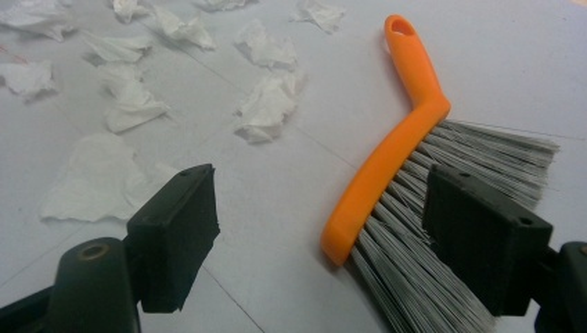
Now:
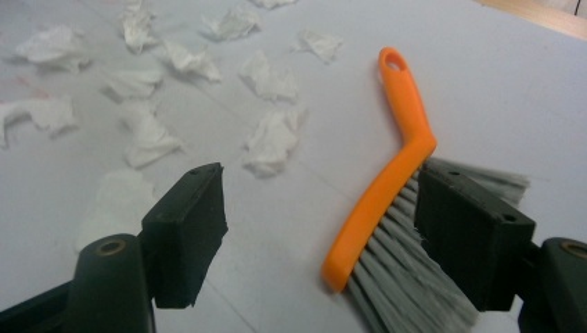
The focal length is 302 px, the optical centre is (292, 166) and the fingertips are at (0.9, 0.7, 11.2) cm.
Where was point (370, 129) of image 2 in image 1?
[375, 96]
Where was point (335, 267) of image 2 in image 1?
[335, 241]
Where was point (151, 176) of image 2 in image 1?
[133, 141]
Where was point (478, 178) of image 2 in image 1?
[499, 142]
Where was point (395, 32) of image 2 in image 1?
[402, 4]
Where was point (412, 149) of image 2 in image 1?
[422, 113]
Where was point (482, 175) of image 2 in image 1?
[504, 139]
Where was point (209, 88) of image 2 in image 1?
[202, 55]
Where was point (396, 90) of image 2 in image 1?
[404, 56]
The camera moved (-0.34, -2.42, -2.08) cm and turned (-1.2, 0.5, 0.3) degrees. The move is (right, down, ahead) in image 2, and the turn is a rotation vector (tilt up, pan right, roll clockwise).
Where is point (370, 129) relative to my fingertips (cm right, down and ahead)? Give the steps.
Same point in image 1: (375, 96)
Lens distortion: small
Without the rotation = (375, 96) rotated by (1.2, -0.5, -0.3) degrees = (372, 89)
Disparity in y = 89 - 129 = -40 px
Pixels from centre = 89 - 166 = -77 px
Depth = (focal length * move down - pixels from centre * move ahead) / disparity = (302 * (-2.42) - (-77) * (-2.08)) / (-40) = (-730.84 - 160.16) / (-40) = -891 / (-40) = 22.3 cm
Right of the camera = (x - centre x) * depth / focal length = (370 - 292) * 22.3 / 302 = 5.8 cm
Down from the camera = (y - centre y) * depth / focal length = (129 - 166) * 22.3 / 302 = -2.7 cm
Offset = (right, down, depth) - fingertips = (5.8, -2.7, 22.3) - (0.9, 0.7, 11.2) = (4.9, -3.4, 11.1) cm
Between the fingers? no
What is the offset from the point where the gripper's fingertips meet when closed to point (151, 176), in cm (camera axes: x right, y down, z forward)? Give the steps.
Same point in image 1: (133, 141)
Lens distortion: small
Without the rotation = (133, 141) rotated by (1.2, -0.5, -0.3) degrees = (129, 135)
Disparity in y = 135 - 176 = -41 px
Pixels from centre = 135 - 166 = -31 px
Depth = (focal length * move down - pixels from centre * move ahead) / disparity = (302 * (-2.42) - (-31) * (-2.08)) / (-41) = (-730.84 - 64.48) / (-41) = -795.32 / (-41) = 19.4 cm
Right of the camera = (x - centre x) * depth / focal length = (151 - 292) * 19.4 / 302 = -9.1 cm
Down from the camera = (y - centre y) * depth / focal length = (176 - 166) * 19.4 / 302 = 0.6 cm
Offset = (right, down, depth) - fingertips = (-9.1, 0.6, 19.4) - (0.9, 0.7, 11.2) = (-10.0, -0.1, 8.2) cm
Between the fingers? no
